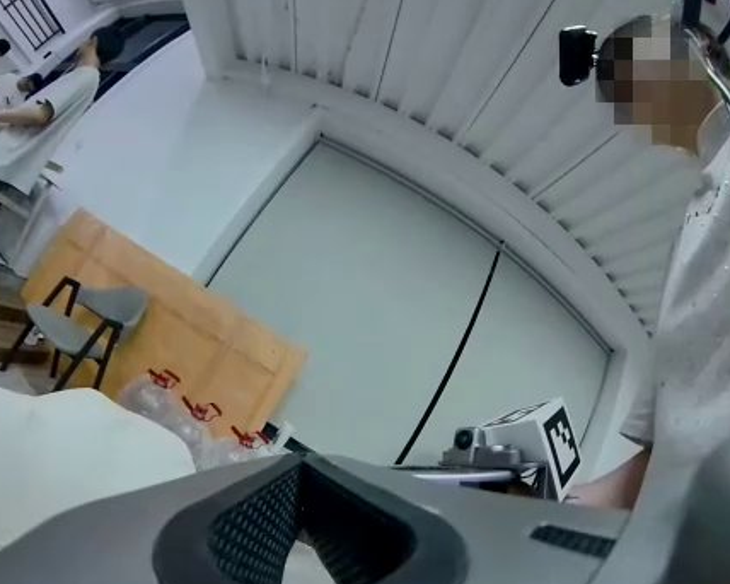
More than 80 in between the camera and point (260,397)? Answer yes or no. No.
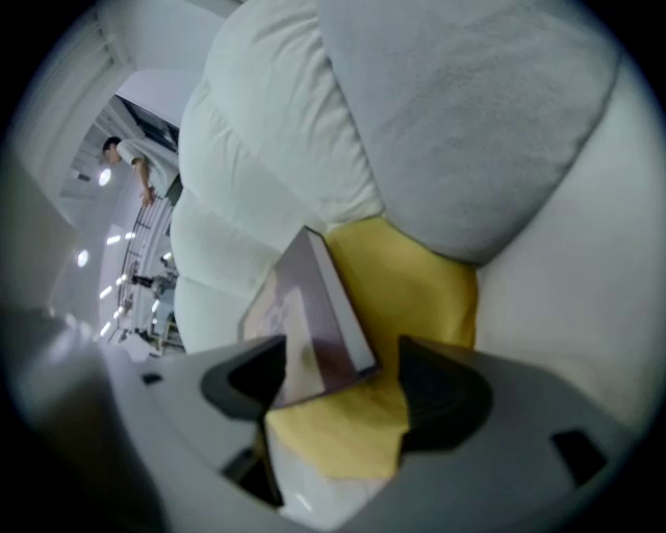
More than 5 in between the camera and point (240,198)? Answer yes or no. Yes.
